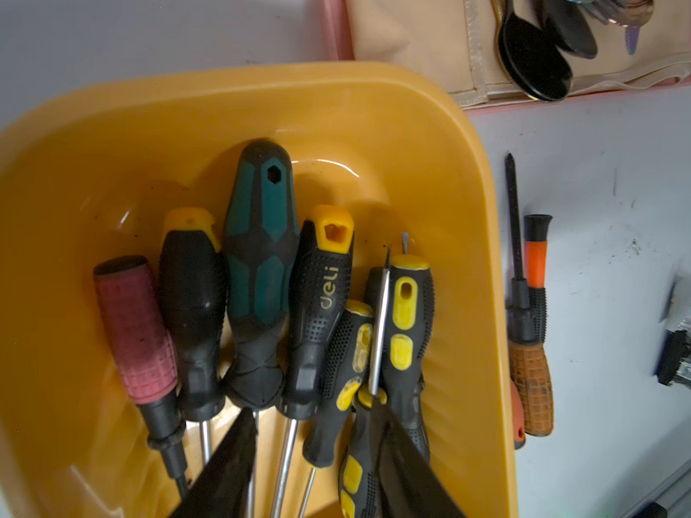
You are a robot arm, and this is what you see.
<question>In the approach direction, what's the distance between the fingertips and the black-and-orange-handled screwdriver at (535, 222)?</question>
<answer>12.4 cm</answer>
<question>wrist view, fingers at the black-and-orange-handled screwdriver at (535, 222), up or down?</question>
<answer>Up</answer>
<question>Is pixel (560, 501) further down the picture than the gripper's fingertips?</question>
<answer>Yes</answer>
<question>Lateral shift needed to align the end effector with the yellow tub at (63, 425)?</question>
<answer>Left: 7.6 cm</answer>
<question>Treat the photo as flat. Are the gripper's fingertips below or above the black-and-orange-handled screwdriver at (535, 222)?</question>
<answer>Below</answer>
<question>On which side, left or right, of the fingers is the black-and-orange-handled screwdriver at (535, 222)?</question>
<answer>Right</answer>
